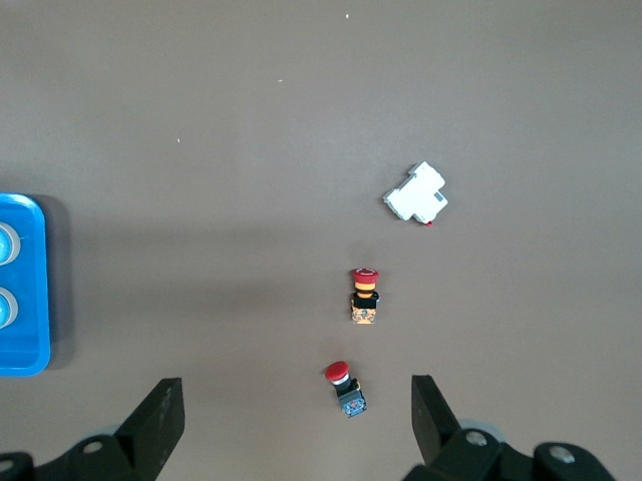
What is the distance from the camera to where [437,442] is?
4.50 inches

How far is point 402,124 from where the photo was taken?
0.560 metres

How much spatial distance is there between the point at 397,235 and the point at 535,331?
27.4 centimetres

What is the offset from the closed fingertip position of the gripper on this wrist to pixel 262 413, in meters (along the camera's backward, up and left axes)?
(-0.453, -0.214, 0.086)

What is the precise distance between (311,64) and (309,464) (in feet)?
2.040

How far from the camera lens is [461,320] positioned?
0.607 metres

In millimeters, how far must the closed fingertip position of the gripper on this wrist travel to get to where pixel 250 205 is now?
431

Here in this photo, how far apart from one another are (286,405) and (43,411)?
379 millimetres

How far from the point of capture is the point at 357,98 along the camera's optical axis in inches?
21.75

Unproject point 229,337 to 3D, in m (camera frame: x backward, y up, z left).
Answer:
(-0.595, -0.146, 0.144)

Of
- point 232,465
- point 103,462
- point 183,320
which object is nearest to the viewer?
point 103,462

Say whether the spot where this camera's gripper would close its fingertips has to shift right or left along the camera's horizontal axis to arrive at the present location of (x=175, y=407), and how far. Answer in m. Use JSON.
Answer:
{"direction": "left", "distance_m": 0.043}

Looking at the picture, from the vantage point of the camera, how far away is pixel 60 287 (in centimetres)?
57.4

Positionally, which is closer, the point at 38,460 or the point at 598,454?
the point at 38,460

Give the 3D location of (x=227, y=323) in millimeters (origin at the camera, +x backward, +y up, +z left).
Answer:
(-592, -124, 147)

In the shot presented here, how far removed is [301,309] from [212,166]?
249mm

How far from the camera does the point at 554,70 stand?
0.557 meters

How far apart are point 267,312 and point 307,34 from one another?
405 millimetres

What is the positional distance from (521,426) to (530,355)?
4.92 inches

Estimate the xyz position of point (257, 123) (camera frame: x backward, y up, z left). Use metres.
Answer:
(-0.552, 0.169, 0.094)

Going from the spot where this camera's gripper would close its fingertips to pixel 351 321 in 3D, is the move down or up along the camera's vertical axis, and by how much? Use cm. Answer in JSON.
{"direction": "down", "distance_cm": 6.2}

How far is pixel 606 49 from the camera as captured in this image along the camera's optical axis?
55.6cm

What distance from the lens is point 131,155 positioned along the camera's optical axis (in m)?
0.551

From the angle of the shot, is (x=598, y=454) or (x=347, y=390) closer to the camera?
(x=347, y=390)

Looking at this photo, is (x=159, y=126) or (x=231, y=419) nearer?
(x=159, y=126)

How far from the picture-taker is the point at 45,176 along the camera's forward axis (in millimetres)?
550

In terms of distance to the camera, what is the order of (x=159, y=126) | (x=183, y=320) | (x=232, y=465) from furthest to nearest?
(x=232, y=465) > (x=183, y=320) > (x=159, y=126)
